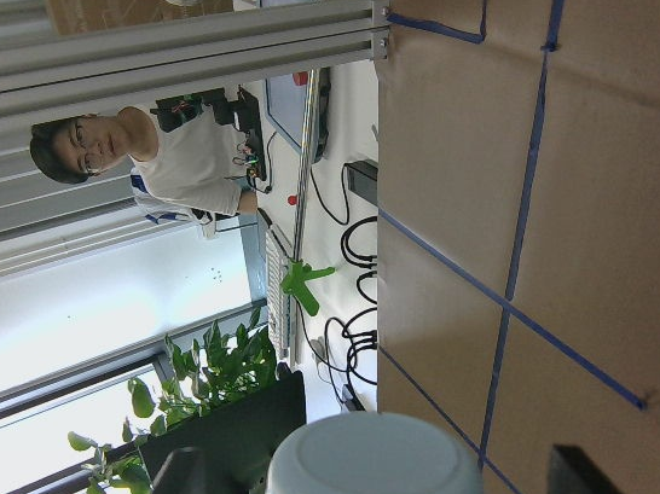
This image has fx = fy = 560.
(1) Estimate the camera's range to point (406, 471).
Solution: 14.3 cm.
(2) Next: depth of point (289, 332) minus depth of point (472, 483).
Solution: 133.3 cm.
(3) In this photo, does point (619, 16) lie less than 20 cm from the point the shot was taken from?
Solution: No.
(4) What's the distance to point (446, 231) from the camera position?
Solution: 62.6 cm.
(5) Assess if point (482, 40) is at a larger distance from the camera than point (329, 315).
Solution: No.
